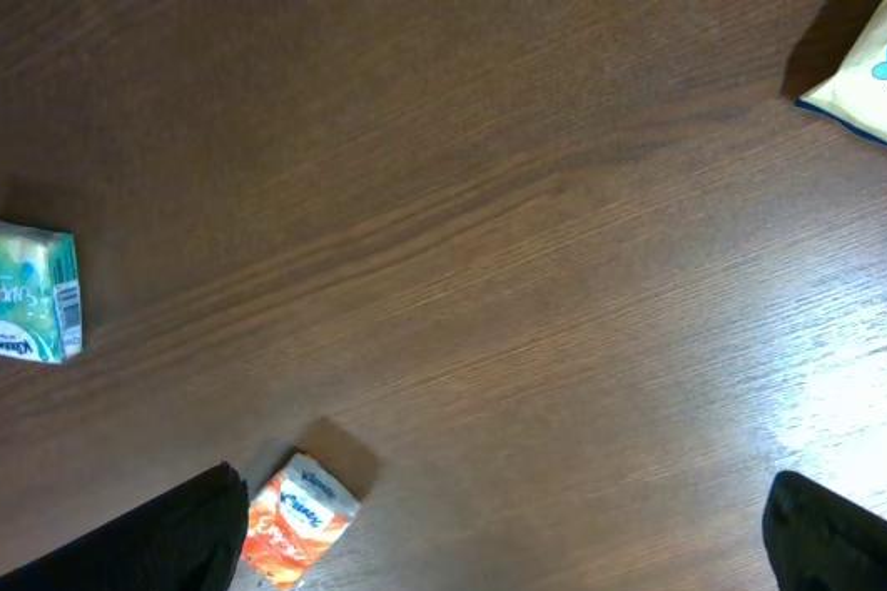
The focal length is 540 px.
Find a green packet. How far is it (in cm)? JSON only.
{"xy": [27, 291], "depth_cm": 29.8}
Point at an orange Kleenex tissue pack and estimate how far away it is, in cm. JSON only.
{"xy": [301, 510], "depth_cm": 33.4}
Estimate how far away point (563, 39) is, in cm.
27.0
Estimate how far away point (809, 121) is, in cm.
27.2
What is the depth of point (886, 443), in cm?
31.4
